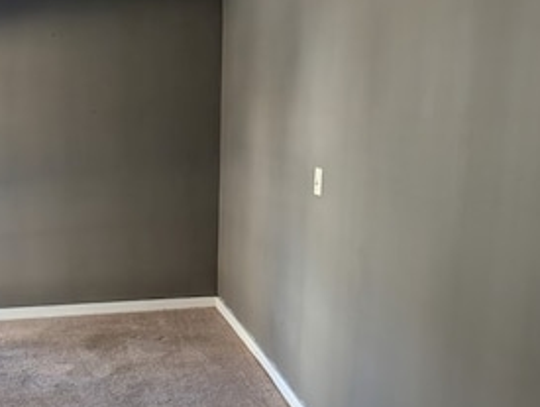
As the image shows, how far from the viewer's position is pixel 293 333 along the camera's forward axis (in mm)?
3455

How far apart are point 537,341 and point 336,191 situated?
131 centimetres

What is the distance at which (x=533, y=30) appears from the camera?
1.73 meters

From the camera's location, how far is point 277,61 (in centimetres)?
361

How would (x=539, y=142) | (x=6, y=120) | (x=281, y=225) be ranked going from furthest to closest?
(x=6, y=120) > (x=281, y=225) > (x=539, y=142)

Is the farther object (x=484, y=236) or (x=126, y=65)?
(x=126, y=65)

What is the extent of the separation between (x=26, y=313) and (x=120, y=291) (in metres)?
0.66

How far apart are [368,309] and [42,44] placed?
9.72 ft

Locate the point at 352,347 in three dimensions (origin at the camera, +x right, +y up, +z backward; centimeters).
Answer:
(32, -57, -274)

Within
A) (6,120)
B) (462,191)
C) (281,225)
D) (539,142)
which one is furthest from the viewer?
(6,120)

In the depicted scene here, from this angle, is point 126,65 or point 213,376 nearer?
point 213,376

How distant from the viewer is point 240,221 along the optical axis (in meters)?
4.42

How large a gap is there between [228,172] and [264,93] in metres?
0.95

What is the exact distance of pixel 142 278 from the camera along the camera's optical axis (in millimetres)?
4892

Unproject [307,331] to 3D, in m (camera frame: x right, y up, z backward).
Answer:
(0.17, -0.61, -3.26)

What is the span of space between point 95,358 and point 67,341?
0.38 metres

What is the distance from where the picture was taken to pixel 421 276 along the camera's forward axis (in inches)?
87.8

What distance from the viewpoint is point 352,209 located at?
2.73 m

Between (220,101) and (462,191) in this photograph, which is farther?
(220,101)

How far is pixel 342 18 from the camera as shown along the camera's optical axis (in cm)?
280

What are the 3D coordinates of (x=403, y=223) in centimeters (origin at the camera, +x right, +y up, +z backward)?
(44, -7, -234)

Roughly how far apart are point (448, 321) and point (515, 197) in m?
0.47

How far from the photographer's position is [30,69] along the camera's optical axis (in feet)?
14.7
